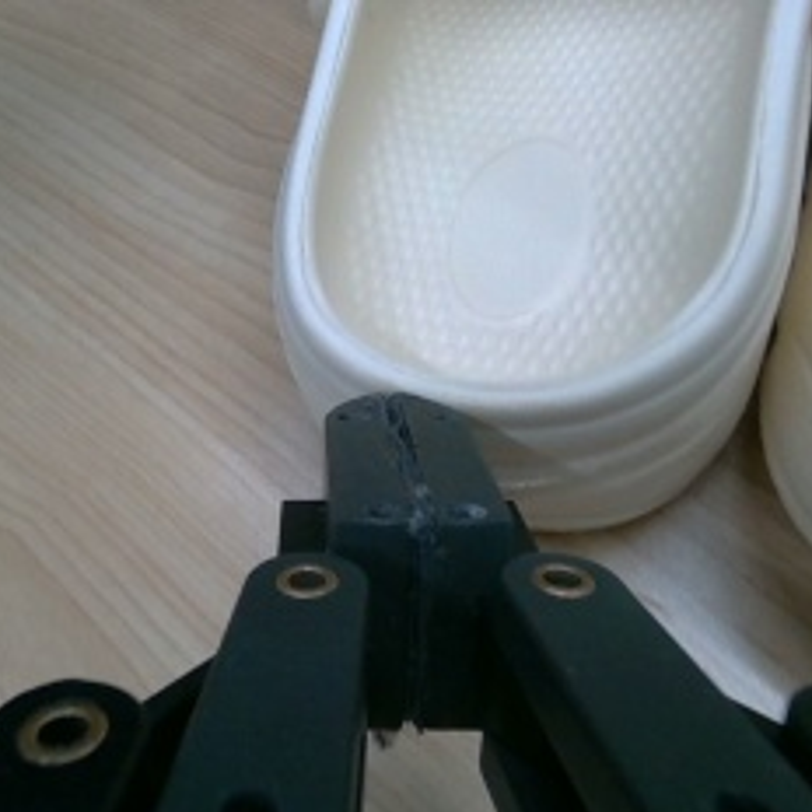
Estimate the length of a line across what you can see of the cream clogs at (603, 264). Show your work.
Actual span: about 8.0 cm
Endpoints: (278, 264), (785, 264)
Span in pixels = 785 - 278 = 507 px
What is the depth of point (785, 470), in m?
0.125
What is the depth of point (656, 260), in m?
0.126
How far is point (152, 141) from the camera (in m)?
0.219
